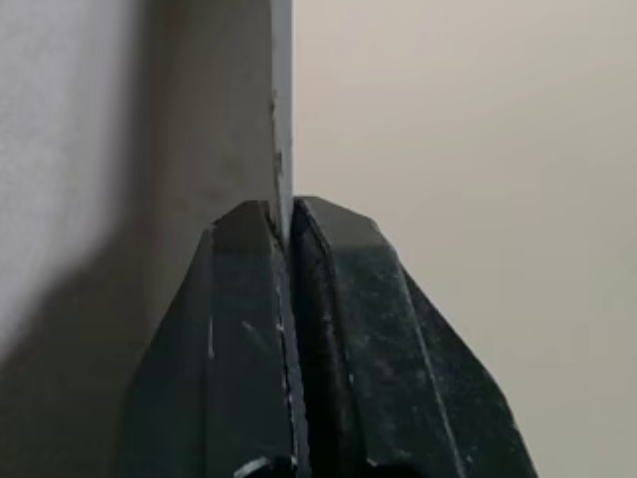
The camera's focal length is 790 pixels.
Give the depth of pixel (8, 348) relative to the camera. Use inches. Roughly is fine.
Depth: 3 in.
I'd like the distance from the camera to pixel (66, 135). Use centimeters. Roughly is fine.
11 cm, roughly.
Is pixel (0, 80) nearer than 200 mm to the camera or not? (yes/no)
Yes
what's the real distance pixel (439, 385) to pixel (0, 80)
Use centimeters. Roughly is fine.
Around 7 cm.
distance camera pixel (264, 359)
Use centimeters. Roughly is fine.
7 cm or so.
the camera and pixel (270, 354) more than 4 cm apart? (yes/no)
Yes
